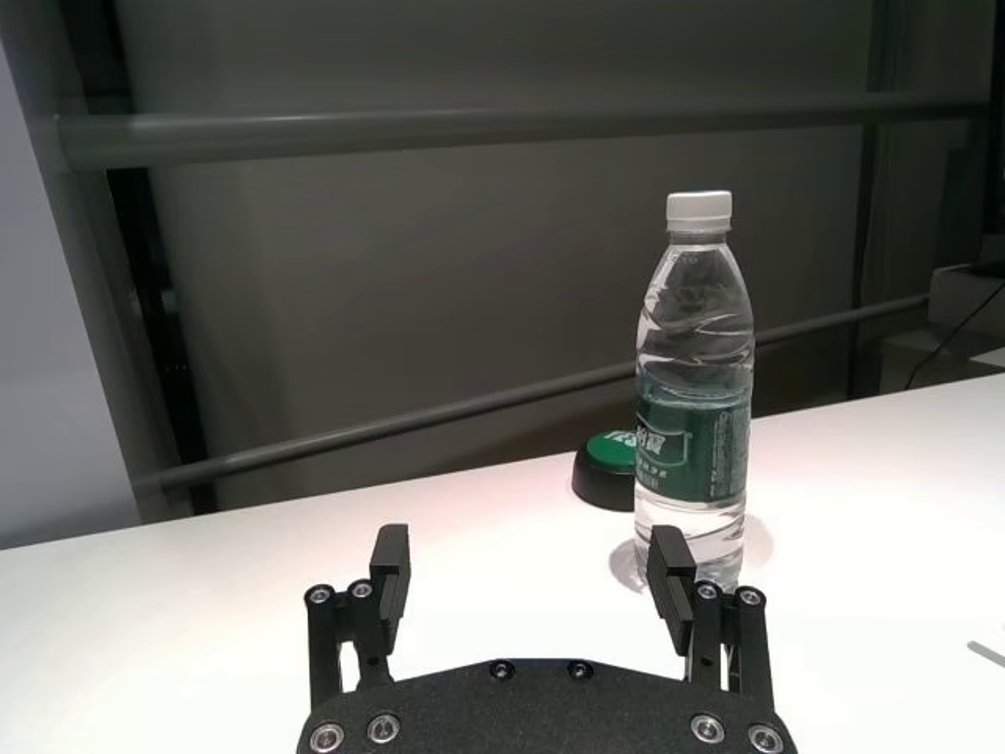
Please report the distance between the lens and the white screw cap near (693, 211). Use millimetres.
300 millimetres

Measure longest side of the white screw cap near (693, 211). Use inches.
1.2 inches

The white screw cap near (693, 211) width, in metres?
0.019 metres

